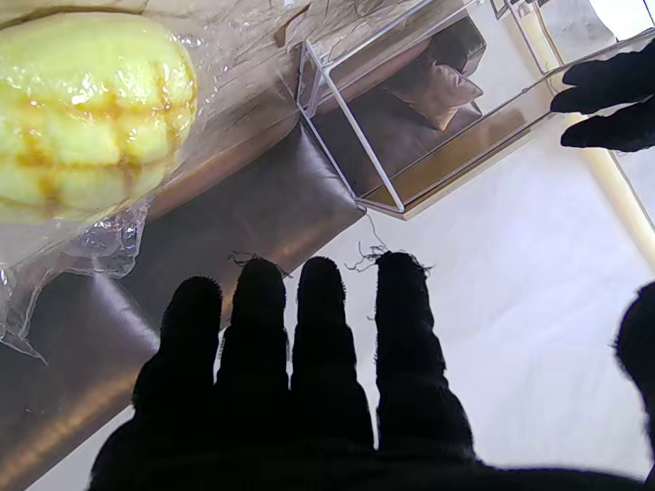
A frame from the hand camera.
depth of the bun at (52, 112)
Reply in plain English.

Measured from the camera, the bun at (52, 112) is 12.2 centimeters away.

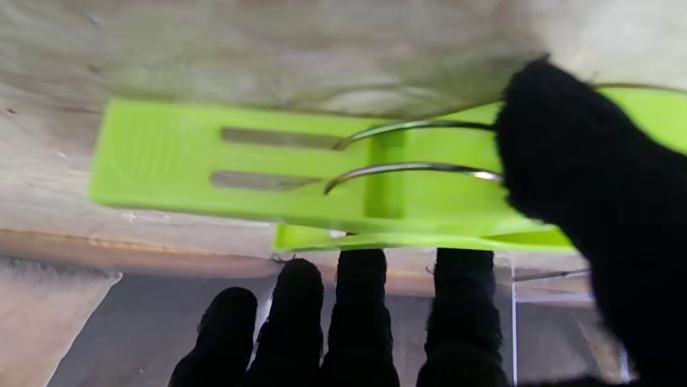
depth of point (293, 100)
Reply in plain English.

Measured from the camera, point (293, 100) is 9.2 centimeters away.

